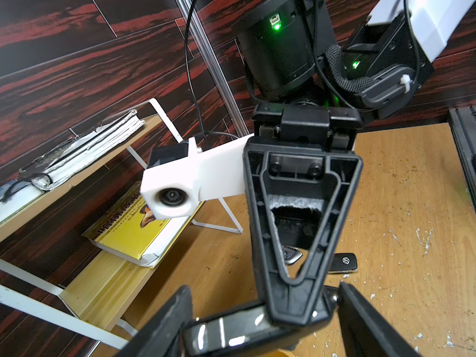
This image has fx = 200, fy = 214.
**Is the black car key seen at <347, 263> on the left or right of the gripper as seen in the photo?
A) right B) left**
A

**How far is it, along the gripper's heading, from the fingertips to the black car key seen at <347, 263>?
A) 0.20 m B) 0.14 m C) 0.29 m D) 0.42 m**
A

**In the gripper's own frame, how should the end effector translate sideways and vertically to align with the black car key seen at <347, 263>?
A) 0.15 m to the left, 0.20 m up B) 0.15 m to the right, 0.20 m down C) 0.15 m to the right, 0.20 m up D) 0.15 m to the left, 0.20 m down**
B

